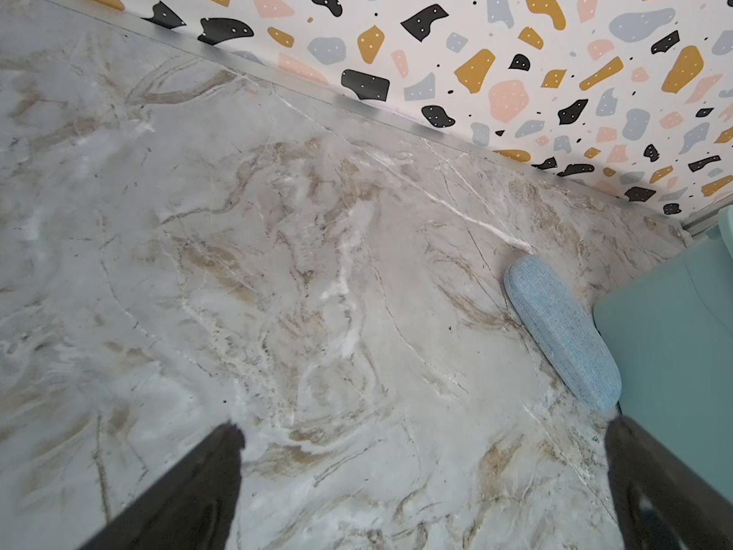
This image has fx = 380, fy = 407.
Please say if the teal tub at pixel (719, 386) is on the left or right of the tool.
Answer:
right
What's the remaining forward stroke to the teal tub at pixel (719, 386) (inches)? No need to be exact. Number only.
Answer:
6
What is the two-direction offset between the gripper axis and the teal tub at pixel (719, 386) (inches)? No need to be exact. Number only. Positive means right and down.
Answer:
[10, 6]
